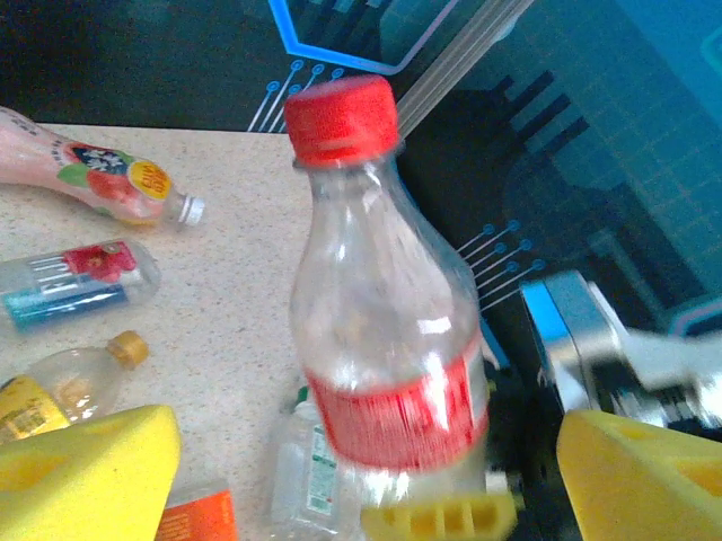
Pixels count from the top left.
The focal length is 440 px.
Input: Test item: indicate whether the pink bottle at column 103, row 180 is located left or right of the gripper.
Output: Left
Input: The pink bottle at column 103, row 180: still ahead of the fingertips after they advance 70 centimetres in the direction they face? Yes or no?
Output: No
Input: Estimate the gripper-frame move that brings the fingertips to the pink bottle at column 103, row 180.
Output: 24.8 centimetres left / 3.8 centimetres down / 32.8 centimetres forward
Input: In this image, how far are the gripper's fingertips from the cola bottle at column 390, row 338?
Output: ~5.2 centimetres
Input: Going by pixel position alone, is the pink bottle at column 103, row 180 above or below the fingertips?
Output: Above
